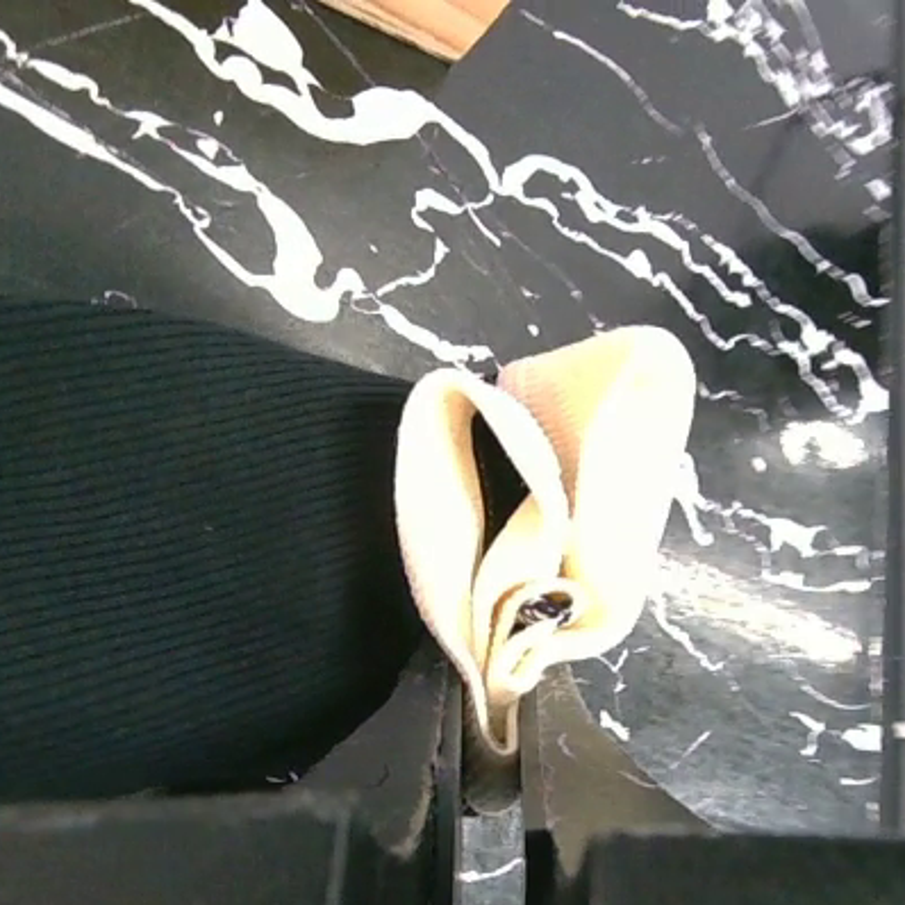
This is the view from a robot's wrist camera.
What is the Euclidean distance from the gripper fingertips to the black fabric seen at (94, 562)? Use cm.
About 6.6 centimeters from the black fabric seen at (94, 562).

